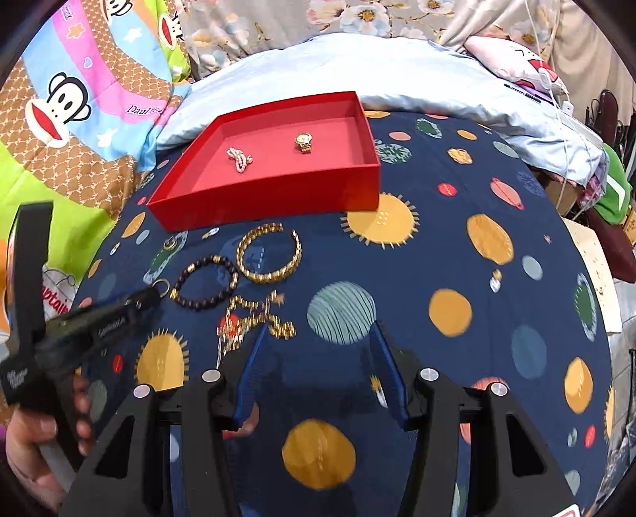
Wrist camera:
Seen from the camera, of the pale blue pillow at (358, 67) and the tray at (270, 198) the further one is the pale blue pillow.
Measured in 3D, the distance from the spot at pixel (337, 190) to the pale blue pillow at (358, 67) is 53.5 centimeters.
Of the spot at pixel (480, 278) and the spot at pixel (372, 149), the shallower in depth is the spot at pixel (480, 278).
